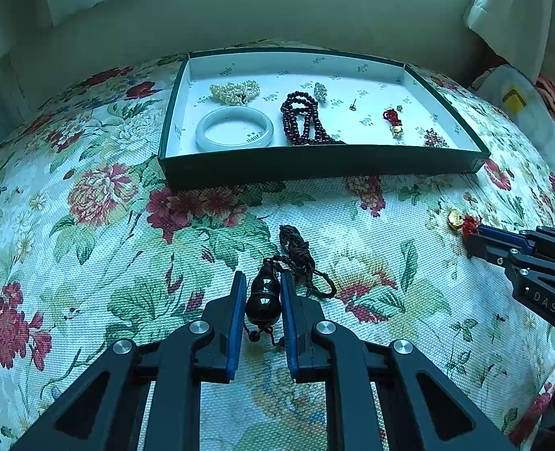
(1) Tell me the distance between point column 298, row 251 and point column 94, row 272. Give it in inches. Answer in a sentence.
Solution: The segment joining point column 298, row 251 and point column 94, row 272 has a length of 5.5 in.
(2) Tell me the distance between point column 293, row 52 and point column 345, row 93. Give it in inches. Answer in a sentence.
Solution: The segment joining point column 293, row 52 and point column 345, row 93 has a length of 3.6 in.
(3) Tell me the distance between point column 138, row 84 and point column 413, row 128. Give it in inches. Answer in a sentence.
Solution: The segment joining point column 138, row 84 and point column 413, row 128 has a length of 15.9 in.
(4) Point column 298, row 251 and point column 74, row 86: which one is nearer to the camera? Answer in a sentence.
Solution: Looking at point column 298, row 251 and point column 74, row 86, what sits nearer the lens is point column 298, row 251.
